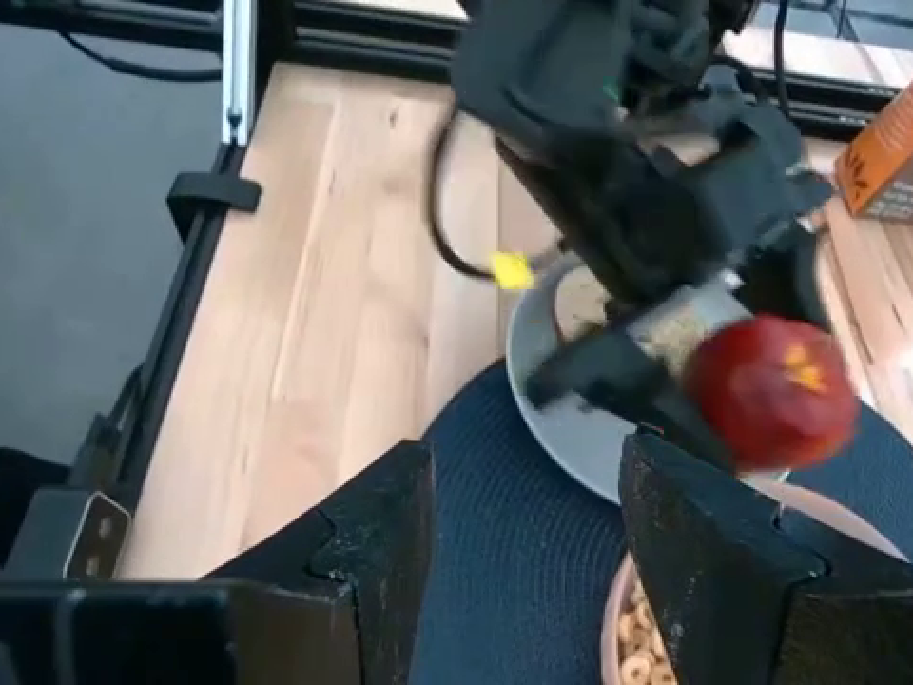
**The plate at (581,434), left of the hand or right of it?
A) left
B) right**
B) right

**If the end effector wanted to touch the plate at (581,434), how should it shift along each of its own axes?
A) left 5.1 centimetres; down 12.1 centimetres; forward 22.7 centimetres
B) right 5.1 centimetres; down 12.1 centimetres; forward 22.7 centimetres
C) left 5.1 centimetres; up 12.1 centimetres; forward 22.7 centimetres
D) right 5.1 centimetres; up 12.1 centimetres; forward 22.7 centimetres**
B) right 5.1 centimetres; down 12.1 centimetres; forward 22.7 centimetres

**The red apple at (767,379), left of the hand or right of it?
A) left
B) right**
B) right

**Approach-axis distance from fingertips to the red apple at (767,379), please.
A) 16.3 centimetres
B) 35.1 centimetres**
A) 16.3 centimetres

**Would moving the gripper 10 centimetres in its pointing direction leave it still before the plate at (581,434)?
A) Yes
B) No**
A) Yes

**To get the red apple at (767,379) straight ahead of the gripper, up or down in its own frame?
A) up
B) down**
B) down

